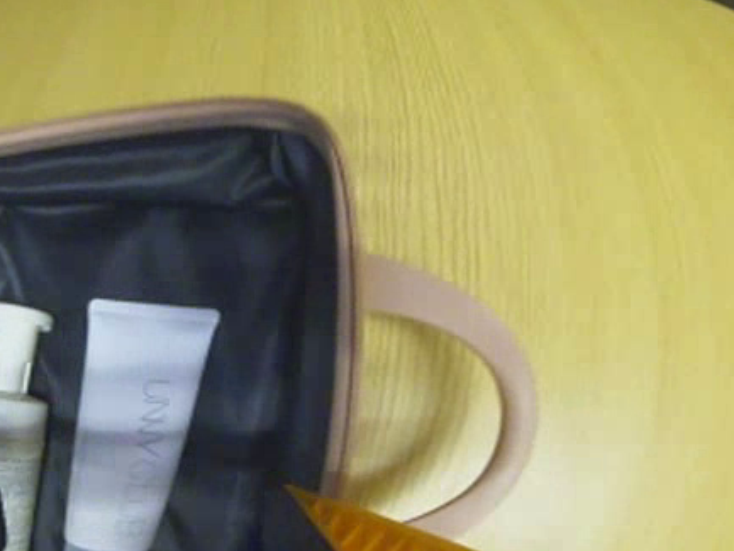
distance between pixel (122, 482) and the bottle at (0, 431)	65 millimeters
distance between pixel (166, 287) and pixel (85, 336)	51 millimeters
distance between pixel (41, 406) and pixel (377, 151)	246 millimeters
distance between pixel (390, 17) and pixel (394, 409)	293 millimeters
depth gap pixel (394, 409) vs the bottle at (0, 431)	67 millimeters
